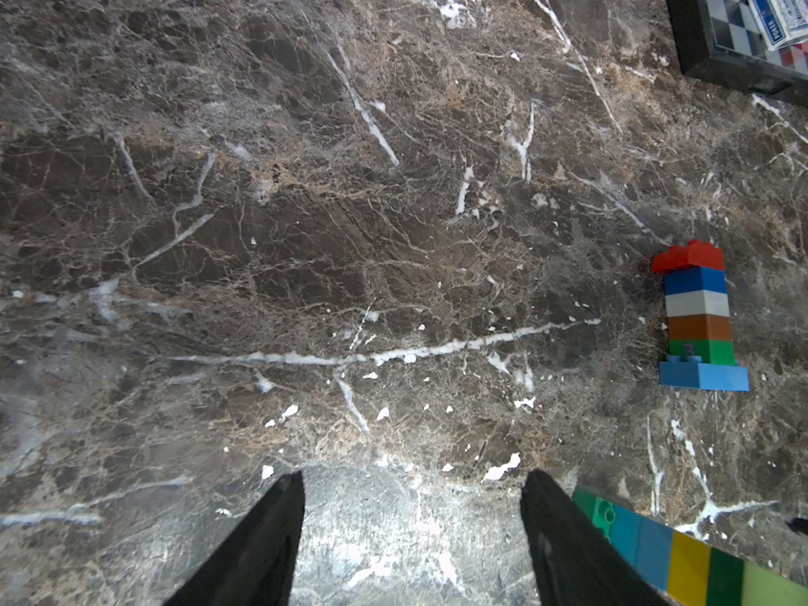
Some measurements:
Tell me which way, left or right, the TCP should go for the blue brick at (701, 279). Return JSON.
Answer: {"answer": "right"}
how far in front of the tool tip is the green brick at (714, 352), along the approach
I need it in mm. Return JSON.
Answer: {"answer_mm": 166}
In the direction the gripper is pointing, how far off is the blue brick at (701, 279)? I need it in mm. Return JSON.
Answer: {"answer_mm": 200}
need to line the fingers up with the green brick at (714, 352), which way, left or right? Return JSON.
Answer: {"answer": "right"}
